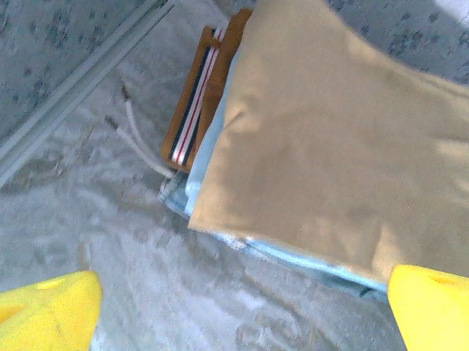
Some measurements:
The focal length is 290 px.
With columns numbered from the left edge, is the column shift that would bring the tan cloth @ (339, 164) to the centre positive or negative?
Negative.
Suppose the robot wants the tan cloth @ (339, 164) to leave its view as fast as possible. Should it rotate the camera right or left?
Left.
